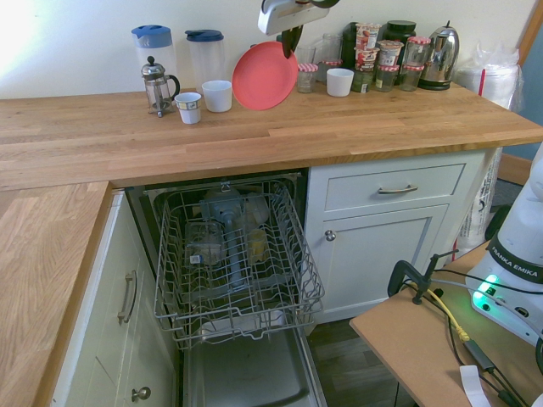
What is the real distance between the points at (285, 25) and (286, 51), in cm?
9.5
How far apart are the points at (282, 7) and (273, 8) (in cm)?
2.5
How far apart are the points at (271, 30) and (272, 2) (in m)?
0.06
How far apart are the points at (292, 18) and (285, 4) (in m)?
0.05
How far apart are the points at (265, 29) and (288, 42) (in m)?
0.11
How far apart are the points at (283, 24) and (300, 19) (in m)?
0.05
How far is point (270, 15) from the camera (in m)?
0.74
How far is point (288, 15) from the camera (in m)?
0.77
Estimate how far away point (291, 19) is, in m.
0.78
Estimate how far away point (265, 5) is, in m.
0.73
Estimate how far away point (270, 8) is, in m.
0.73
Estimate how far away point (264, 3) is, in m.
0.72
